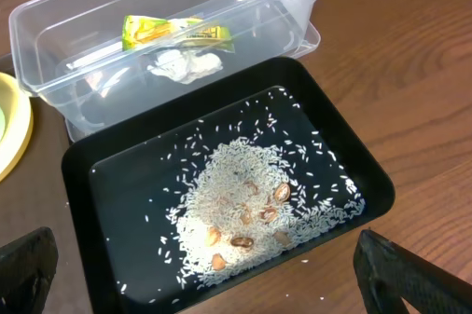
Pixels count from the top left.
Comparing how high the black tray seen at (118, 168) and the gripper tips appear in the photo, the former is higher.
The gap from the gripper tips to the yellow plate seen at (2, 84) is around 0.40 metres.
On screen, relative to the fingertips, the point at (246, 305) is lower.
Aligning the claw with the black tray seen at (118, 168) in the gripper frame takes 0.09 metres to the left and 0.09 metres down.
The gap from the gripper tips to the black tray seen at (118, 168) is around 0.25 metres.
